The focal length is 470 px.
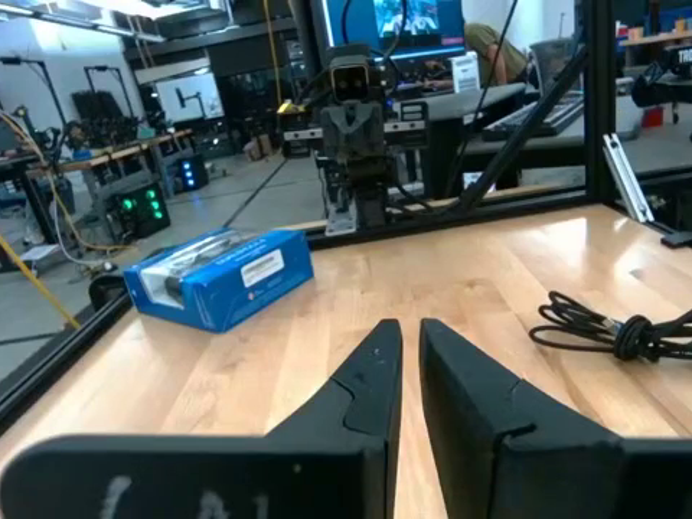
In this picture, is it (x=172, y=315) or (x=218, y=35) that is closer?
(x=172, y=315)

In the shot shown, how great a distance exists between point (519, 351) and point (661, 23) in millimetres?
5959

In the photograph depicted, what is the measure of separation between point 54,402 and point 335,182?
0.491m

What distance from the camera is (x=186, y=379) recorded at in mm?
465

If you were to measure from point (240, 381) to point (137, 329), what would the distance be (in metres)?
0.231

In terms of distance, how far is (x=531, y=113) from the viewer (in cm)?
70.7

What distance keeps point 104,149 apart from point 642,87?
512.6 centimetres

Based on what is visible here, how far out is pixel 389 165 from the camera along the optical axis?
0.722 metres

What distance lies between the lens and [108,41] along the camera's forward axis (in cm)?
541.2

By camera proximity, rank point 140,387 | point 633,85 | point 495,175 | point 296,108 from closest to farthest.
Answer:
point 140,387 → point 296,108 → point 495,175 → point 633,85

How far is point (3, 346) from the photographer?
2.771 m

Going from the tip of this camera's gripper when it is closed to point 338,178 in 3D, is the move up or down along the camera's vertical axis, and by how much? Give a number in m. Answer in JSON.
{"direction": "up", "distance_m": 0.150}

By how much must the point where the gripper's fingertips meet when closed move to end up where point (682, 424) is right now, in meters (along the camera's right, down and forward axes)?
(0.203, 0.087, 0.181)

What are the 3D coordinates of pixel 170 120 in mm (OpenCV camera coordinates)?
(-2033, -1616, 5507)

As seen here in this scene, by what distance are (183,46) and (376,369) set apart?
617.5 cm

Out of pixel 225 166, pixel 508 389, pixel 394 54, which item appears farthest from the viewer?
pixel 225 166

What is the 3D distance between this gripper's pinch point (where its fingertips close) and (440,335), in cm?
1.8

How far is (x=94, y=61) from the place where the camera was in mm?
5316

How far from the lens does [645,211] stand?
24.27 inches

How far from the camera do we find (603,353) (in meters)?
0.373

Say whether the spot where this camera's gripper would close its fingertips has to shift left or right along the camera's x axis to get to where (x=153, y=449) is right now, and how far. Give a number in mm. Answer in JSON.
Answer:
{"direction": "left", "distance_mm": 29}

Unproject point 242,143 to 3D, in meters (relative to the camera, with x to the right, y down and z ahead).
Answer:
(-1.296, -1.462, 5.956)

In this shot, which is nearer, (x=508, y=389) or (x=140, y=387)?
(x=508, y=389)

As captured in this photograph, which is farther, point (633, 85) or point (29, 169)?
point (29, 169)

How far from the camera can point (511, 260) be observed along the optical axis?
58.3cm

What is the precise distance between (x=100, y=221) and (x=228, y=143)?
1959 millimetres

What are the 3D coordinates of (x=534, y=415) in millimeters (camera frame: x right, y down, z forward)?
(25, 21, 61)
